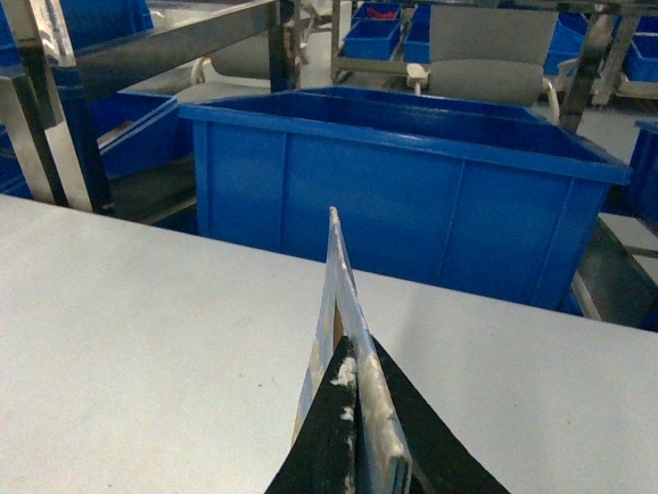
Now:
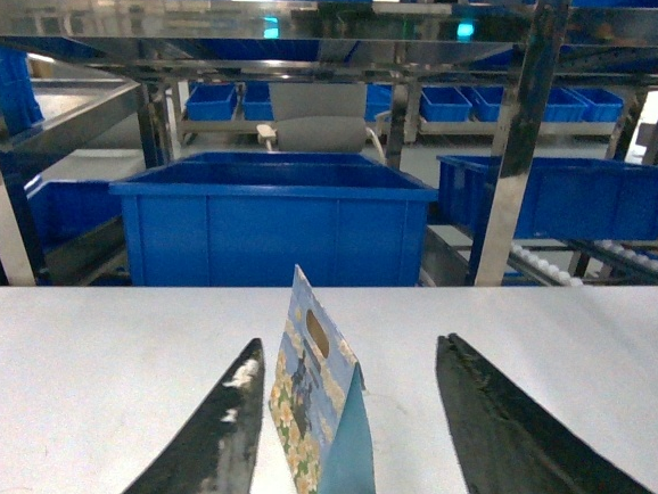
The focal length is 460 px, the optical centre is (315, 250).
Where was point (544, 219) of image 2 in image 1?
out of view
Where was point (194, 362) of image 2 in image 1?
[208, 352]
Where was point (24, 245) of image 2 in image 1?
[79, 164]
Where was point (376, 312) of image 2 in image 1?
[484, 338]
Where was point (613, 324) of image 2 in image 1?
out of view
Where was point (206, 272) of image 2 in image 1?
[277, 230]
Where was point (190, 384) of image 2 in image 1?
[190, 384]
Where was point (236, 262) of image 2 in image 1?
[314, 224]
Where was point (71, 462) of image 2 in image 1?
[2, 458]
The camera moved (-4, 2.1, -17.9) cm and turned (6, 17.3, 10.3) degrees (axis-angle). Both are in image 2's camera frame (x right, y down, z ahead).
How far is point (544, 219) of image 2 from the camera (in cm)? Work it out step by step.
Match in image 1: out of view, so can't triangulate
Depth: about 105.3 cm
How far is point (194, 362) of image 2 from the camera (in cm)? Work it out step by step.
Match in image 1: (208, 352)
Lens distortion: small
Corrected for the turn = (208, 352) rotated by (-6, -17.3, -10.3) degrees = (68, 455)
Shift in x = 68 - 194 = -126 px
Pixels from centre = 68 - 315 = -247 px
Depth = (focal length * move right - pixels from centre * move ahead) / shift = (460 * (-4) - (-247) * (-17.9)) / (-126) = (-1840 - 4421.3) / (-126) = -6261.3 / (-126) = 49.7 cm
